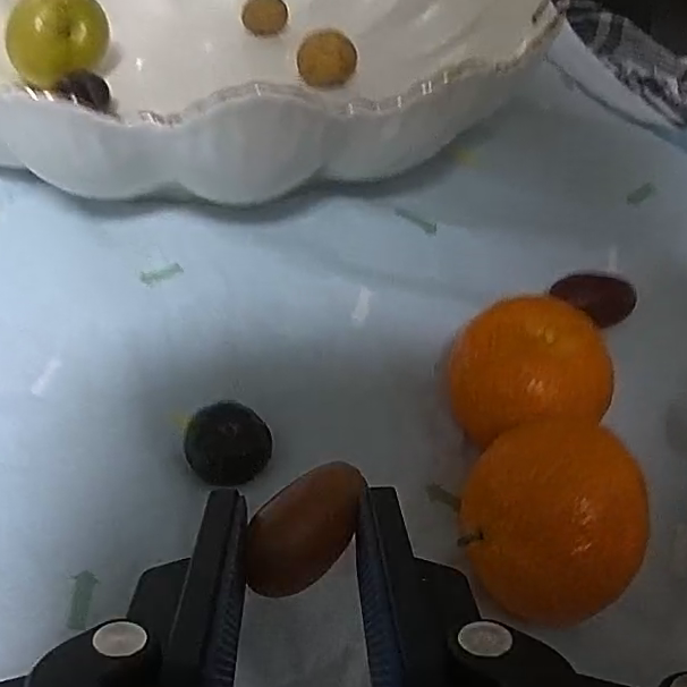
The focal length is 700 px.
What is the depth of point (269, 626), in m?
0.146
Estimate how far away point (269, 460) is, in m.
0.176
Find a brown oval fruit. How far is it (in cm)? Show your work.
Position in the image: (298, 534)
Endpoints: (272, 497), (336, 561)
Size in pixels = √((336 - 272)² + (561 - 497)²) = 91 px
Actual size ≈ 1.6 cm
Depth = focal length · actual size / size in pixels = 700 · 1.6 / 91 = 12.3 cm
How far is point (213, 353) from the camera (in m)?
0.200
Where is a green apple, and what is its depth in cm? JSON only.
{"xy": [59, 23], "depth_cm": 26.5}
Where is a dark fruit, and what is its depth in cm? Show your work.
Position in the image: (223, 442)
Endpoints: (184, 443), (271, 443)
Size in pixels = 271 - 184 = 87 px
Actual size ≈ 2.2 cm
Depth = focal length · actual size / size in pixels = 700 · 2.2 / 87 = 17.7 cm
